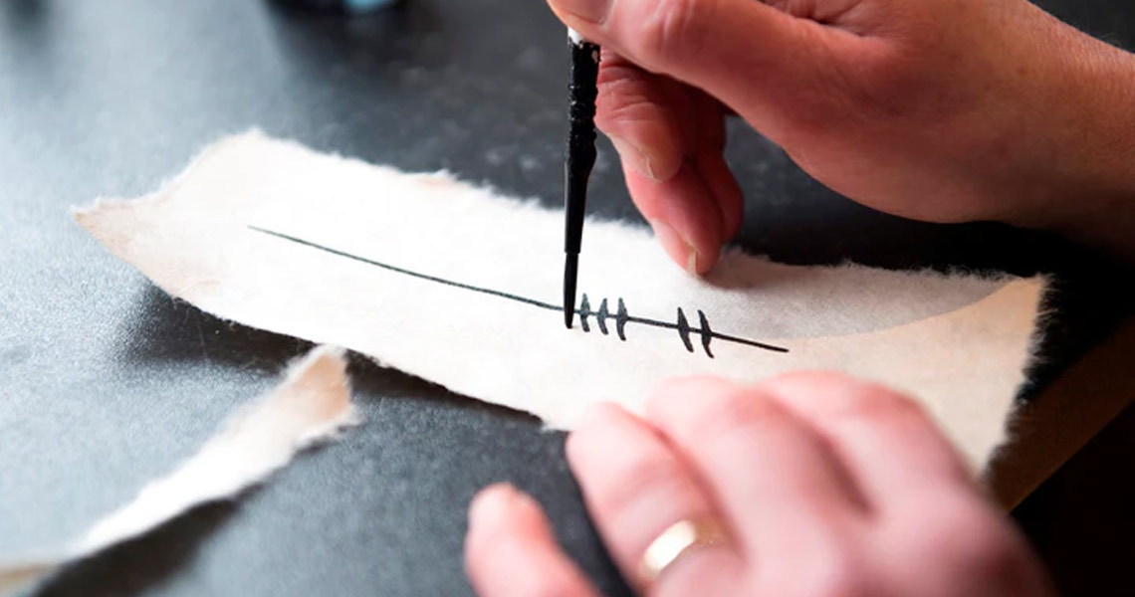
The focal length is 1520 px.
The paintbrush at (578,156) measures six millimetres across.
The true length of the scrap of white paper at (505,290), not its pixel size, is two hundred twenty-six millimetres.
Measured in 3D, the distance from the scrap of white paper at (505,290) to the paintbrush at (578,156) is thirty-seven millimetres.
